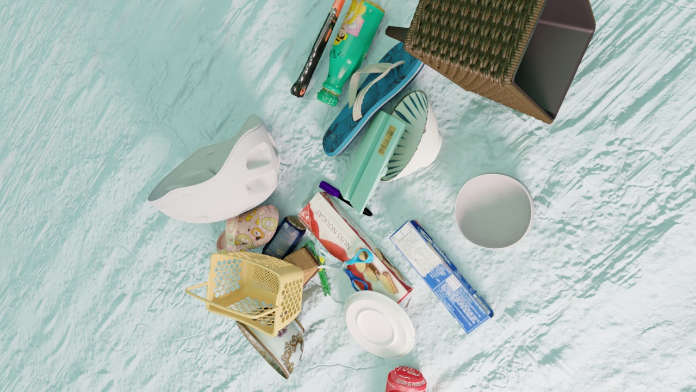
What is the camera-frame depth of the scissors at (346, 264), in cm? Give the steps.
Opposite edges: (318, 258), (373, 258)
Actual span across the view ≈ 10.9 cm
Span in pixels = 373 - 318 = 55 px
Focal length ≈ 500 px
Depth = focal length × actual span / span in pixels = 500 × 10.9 / 55 = 99.1 cm
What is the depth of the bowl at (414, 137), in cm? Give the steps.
Opposite edges: (418, 90), (405, 176)
Actual span across the view ≈ 15.9 cm
Span in pixels = √((418 - 405)² + (176 - 90)²) = 87 px
Depth = focal length × actual span / span in pixels = 500 × 15.9 / 87 = 91.4 cm
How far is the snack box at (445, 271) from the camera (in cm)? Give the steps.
Opposite edges: (401, 226), (481, 324)
Actual span across the view ≈ 23.4 cm
Span in pixels = √((481 - 401)² + (324 - 226)²) = 127 px
Depth = focal length × actual span / span in pixels = 500 × 23.4 / 127 = 92.1 cm
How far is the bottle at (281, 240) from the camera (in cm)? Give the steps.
Opposite edges: (297, 217), (271, 256)
Actual span across the view ≈ 10.1 cm
Span in pixels = √((297 - 271)² + (256 - 217)²) = 47 px
Depth = focal length × actual span / span in pixels = 500 × 10.1 / 47 = 107.4 cm
